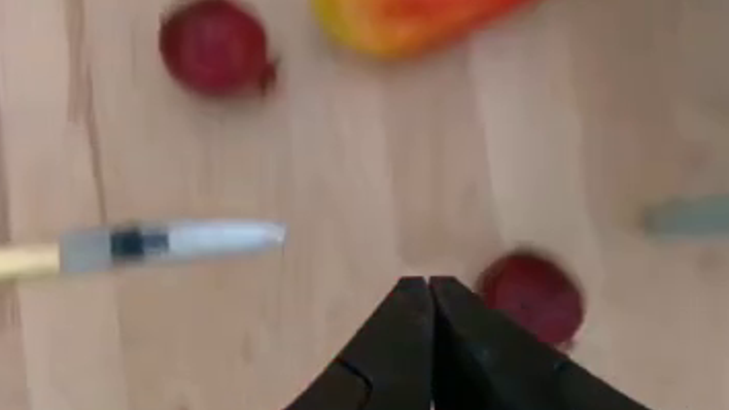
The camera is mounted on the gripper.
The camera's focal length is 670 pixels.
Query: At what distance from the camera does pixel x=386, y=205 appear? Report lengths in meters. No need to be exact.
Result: 0.33 m
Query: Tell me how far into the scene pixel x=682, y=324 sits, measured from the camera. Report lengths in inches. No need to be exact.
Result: 13 in
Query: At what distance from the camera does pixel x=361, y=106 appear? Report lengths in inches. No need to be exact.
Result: 13 in
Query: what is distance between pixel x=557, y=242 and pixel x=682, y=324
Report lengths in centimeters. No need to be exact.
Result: 7 cm
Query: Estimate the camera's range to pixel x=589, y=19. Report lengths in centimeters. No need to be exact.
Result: 33 cm
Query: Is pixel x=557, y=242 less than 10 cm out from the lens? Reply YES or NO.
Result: NO
